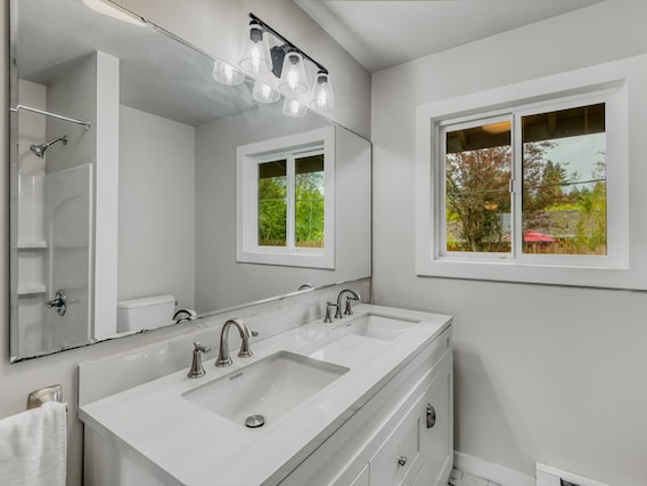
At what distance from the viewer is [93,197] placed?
0.83 meters

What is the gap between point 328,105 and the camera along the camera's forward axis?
158 centimetres

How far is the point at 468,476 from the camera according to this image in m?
1.79

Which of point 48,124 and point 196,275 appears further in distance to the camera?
point 196,275

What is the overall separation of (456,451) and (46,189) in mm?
2181

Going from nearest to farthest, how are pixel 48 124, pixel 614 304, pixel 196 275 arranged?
pixel 48 124, pixel 196 275, pixel 614 304

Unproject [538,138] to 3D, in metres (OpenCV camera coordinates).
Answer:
(1.11, -0.54, 1.77)

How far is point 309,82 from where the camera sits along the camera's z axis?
159 centimetres

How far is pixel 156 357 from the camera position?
95 centimetres

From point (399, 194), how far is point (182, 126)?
131 cm

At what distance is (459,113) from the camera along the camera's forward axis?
1857 millimetres

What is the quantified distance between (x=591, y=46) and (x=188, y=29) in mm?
1730

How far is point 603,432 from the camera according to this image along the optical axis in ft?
5.08

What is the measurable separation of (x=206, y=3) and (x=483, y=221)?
1.67 meters

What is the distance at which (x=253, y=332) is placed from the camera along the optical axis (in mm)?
1188

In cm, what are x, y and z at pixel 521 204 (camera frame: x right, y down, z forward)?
(103, -20, 179)

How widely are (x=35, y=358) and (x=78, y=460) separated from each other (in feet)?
0.94

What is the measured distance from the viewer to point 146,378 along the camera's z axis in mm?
920

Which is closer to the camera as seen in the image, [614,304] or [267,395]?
[267,395]

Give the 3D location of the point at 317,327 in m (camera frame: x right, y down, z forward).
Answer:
(-0.03, 0.39, 1.53)

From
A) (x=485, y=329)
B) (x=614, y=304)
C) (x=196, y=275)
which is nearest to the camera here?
(x=196, y=275)

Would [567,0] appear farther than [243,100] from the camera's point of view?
Yes

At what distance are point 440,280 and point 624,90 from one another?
116cm
